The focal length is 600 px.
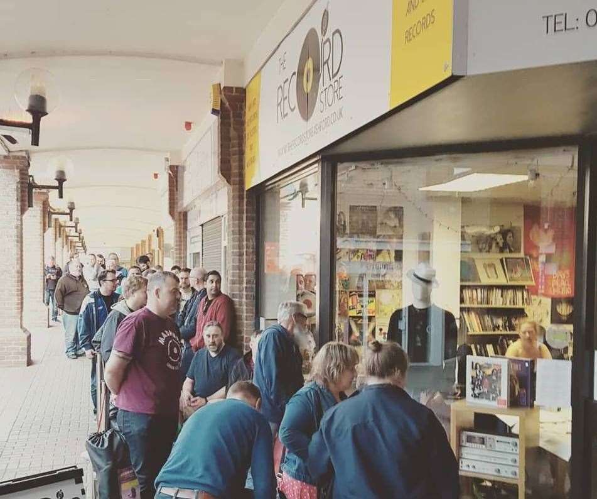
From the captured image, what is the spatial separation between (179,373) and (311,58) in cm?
230

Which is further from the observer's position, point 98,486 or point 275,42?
point 275,42

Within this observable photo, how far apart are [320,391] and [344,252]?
68.8 inches

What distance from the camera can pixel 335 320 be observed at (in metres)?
4.58

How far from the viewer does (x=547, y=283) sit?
4.13 meters

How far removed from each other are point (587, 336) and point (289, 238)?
112 inches

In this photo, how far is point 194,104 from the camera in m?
7.88

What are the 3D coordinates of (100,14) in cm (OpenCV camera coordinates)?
(-167, -198, 506)

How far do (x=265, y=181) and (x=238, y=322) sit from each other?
1.64m

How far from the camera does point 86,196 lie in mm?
16703

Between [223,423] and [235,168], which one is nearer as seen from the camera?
[223,423]

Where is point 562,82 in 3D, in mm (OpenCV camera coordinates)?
(1145, -722, 2594)

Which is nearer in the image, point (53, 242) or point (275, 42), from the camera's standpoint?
point (275, 42)

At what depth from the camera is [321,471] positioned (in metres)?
2.69

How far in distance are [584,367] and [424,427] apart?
5.69 feet

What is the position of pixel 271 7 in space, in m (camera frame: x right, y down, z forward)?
(-0.23, -2.02, 5.00)

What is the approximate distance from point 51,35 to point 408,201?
359 cm

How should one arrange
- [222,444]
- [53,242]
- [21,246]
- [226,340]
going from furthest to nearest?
[53,242], [21,246], [226,340], [222,444]

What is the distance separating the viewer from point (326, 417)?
2600 millimetres

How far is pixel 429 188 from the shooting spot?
4535mm

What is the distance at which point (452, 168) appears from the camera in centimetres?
431

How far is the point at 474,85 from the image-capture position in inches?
99.8

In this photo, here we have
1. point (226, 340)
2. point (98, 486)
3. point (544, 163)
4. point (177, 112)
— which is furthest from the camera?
point (177, 112)
